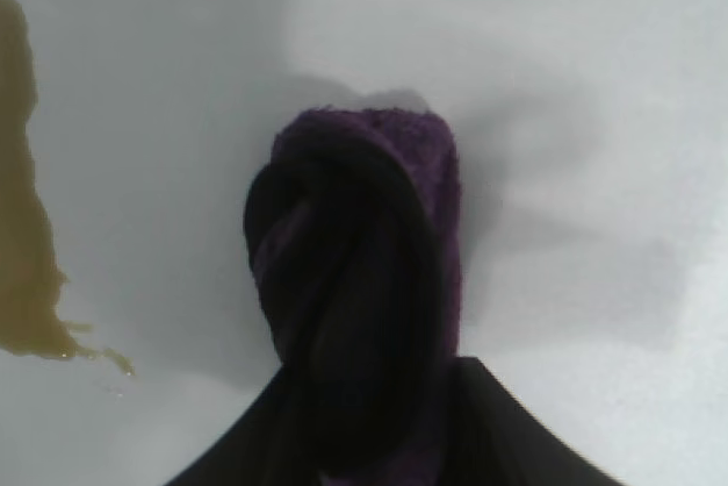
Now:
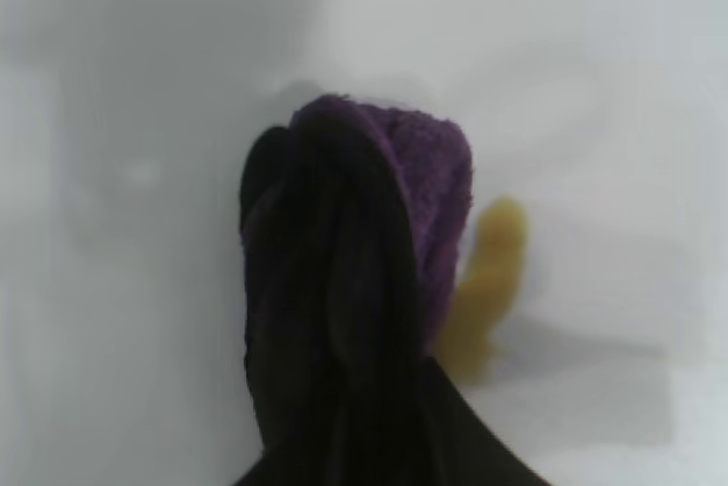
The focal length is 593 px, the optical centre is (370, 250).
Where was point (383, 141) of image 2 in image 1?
moved
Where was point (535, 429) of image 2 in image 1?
[110, 211]
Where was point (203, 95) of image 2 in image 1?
out of view
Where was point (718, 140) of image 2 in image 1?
out of view
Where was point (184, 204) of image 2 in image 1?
out of view
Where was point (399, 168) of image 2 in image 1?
moved
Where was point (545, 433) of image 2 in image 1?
[118, 213]
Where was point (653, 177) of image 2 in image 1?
out of view
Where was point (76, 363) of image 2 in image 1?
out of view
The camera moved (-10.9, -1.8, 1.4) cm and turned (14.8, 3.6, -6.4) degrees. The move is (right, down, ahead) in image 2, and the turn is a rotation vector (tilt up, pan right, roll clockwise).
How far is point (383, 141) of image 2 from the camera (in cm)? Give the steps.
Same point in image 1: it moved, so can't triangulate
Depth ≈ 10.4 cm
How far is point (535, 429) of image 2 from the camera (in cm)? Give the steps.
Same point in image 1: (110, 211)
Lens distortion: small
Without the rotation = (110, 211) rotated by (-14.8, -3.6, 6.4) degrees = (59, 334)
Disparity in x = 59 - 535 = -476 px
Pixels from centre = 59 - 370 = -311 px
Depth = (focal length · move right - pixels from centre · move ahead) / disparity = (593 · (-10.9) - (-311) · 1.4) / (-476) = (-6463.7 - (-435.4)) / (-476) = -6028.3 / (-476) = 12.7 cm
